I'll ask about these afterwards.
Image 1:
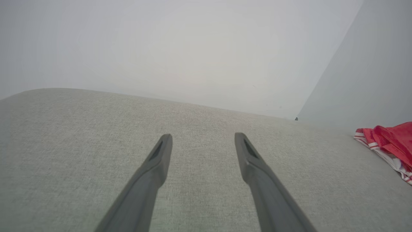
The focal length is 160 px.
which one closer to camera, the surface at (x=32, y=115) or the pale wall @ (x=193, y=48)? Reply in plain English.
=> The surface at (x=32, y=115), by the look of it.
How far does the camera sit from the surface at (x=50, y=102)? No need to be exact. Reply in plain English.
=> 27 centimeters from the camera.
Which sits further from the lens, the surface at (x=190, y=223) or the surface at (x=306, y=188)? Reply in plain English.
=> Probably the surface at (x=306, y=188).
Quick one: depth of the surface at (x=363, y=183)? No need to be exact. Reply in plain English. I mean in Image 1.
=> The surface at (x=363, y=183) sits about 22 centimeters away.
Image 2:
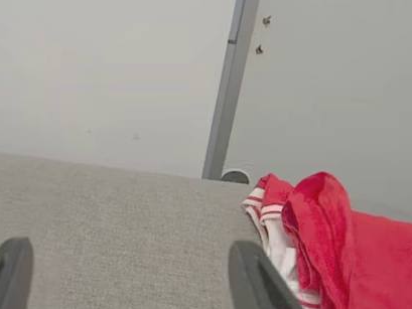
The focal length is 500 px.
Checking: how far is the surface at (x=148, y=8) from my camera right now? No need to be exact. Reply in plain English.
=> 55 centimeters or so.
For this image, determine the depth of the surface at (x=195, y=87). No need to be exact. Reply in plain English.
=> The depth is 60 centimeters.
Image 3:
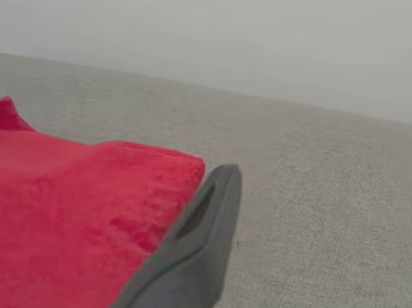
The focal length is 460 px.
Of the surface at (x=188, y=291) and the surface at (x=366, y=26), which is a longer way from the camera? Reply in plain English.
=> Farther: the surface at (x=366, y=26)
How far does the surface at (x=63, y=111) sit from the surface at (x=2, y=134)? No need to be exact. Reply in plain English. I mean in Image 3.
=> roughly 11 centimeters
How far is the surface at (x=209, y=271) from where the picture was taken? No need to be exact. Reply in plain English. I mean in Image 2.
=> Its depth is about 34 centimeters.
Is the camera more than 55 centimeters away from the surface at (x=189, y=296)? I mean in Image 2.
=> No.
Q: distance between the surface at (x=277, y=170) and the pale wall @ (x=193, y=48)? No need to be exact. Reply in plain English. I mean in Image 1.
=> I get 41 centimeters.
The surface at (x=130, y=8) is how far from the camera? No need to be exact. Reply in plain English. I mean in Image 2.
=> 55 centimeters or so.
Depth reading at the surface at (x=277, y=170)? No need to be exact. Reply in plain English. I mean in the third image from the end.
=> Estimated at 21 centimeters.
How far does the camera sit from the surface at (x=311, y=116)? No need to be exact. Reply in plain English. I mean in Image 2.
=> Close to 71 centimeters.
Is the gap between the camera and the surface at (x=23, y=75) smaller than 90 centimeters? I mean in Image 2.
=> Yes.
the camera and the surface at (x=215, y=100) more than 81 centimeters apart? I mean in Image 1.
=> No.
